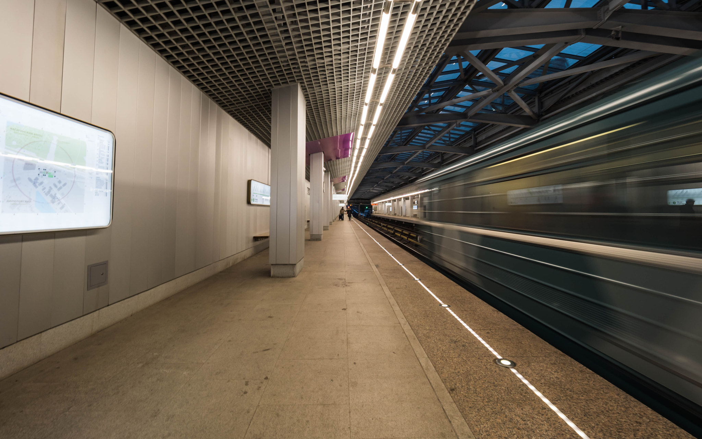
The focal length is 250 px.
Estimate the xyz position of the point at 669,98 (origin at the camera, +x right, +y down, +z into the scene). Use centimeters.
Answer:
(208, -79, 165)

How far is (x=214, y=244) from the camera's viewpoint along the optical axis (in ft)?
18.4

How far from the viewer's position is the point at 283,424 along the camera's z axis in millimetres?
1633

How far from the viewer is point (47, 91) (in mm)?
2477

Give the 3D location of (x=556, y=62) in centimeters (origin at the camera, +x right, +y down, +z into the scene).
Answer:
(879, -668, 1083)

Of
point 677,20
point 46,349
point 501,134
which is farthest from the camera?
point 501,134

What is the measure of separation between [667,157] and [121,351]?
4.81 metres

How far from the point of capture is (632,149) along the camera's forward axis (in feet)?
6.13

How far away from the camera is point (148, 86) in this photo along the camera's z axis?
3.75 meters

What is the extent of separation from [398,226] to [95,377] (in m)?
14.8

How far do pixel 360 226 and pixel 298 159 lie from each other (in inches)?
811

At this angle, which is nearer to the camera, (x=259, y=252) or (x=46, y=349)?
(x=46, y=349)

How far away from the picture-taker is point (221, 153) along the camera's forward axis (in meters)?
5.85

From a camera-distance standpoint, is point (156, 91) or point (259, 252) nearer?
point (156, 91)

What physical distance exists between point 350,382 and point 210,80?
5.42 metres

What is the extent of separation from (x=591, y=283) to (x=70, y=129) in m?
5.14

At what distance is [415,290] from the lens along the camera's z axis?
456cm

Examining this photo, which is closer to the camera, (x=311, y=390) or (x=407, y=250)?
(x=311, y=390)

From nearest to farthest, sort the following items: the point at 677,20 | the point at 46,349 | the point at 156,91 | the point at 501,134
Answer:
the point at 46,349
the point at 156,91
the point at 677,20
the point at 501,134

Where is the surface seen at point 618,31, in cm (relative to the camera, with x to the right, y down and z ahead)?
(753, -528, 714)

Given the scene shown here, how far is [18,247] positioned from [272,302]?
8.65 ft

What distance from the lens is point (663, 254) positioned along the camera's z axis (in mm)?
1590

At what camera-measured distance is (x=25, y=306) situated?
2.33 m
